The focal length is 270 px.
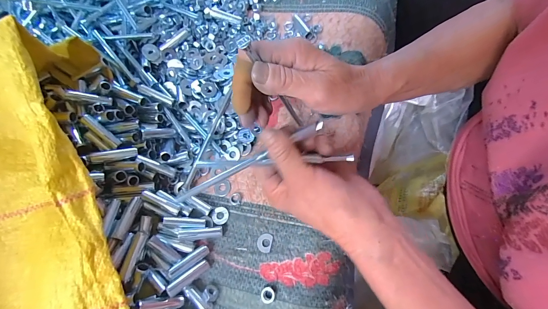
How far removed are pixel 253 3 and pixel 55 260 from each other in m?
0.368

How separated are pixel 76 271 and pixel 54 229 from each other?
0.042m

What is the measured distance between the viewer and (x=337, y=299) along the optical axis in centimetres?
27.3

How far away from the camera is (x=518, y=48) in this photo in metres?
0.236

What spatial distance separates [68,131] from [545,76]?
0.431 m

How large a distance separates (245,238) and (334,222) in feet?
0.369

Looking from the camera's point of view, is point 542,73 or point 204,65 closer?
point 542,73

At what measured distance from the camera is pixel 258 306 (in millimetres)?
254

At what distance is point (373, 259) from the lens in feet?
0.644

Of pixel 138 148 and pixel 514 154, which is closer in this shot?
pixel 514 154

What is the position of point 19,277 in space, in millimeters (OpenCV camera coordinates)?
(-215, 104, 227)

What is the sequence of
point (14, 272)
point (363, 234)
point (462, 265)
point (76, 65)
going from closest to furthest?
point (363, 234) < point (14, 272) < point (76, 65) < point (462, 265)

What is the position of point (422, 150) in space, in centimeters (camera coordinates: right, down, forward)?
(28.2, -0.8, 50.9)

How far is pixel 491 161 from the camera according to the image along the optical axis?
0.259 m

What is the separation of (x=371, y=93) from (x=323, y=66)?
52 millimetres

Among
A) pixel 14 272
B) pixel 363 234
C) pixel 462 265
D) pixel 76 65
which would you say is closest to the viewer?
pixel 363 234

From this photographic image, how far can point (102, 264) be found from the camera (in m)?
0.202

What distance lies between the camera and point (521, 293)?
0.657ft

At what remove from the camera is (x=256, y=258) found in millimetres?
270

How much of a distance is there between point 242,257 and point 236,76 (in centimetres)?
17.6

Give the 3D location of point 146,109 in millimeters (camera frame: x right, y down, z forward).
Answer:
(-149, -52, 313)

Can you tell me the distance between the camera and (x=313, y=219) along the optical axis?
0.700 ft

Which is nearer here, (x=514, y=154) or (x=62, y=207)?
(x=62, y=207)
